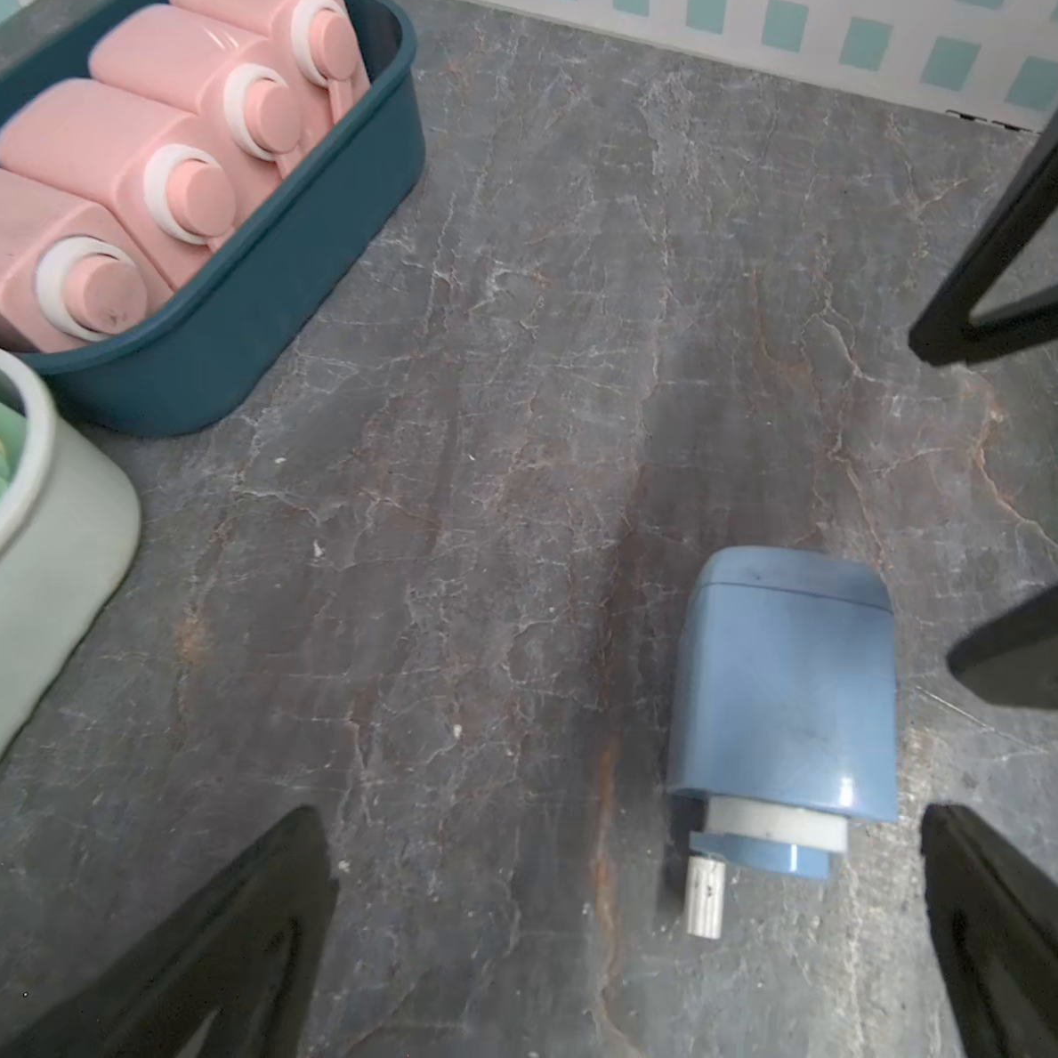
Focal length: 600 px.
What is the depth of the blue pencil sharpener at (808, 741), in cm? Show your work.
Physical span ≈ 5.5 cm
Edge pixels: (670, 743), (895, 740)
Apparent span = √((895 − 670)² + (743 − 740)²) = 225 px
Depth = focal length × physical span ÷ apparent span = 600 × 5.5 ÷ 225 = 14.7 cm
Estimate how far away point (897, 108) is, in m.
0.38
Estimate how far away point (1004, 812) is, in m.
0.21
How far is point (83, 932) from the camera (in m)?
0.19
